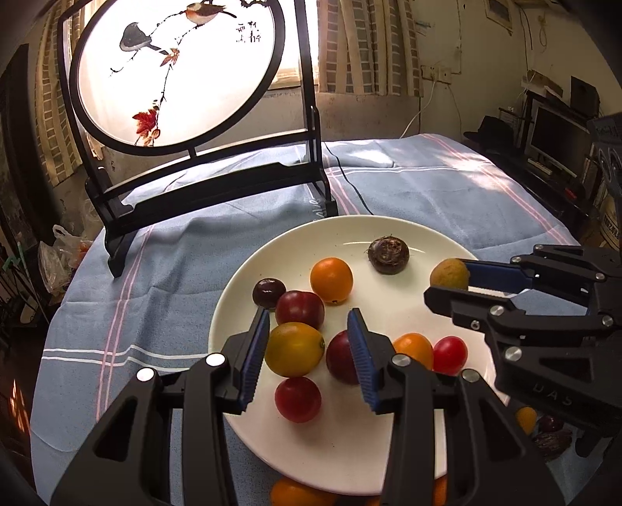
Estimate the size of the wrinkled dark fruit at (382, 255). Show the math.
Physical size ≈ 4.2 cm
Endpoints: (367, 255), (409, 255)
Size in the image = 409 - 367 = 42 px
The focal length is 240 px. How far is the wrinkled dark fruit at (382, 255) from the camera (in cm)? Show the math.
Distance = focal length * physical size / size in the image = 240 * 4.2 / 42 = 24.0 cm
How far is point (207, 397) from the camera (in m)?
0.057
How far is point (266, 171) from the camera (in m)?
0.327
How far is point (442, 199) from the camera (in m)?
0.338
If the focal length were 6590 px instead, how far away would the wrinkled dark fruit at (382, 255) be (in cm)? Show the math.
Distance = focal length * physical size / size in the image = 6590 * 4.2 / 42 = 659.0 cm
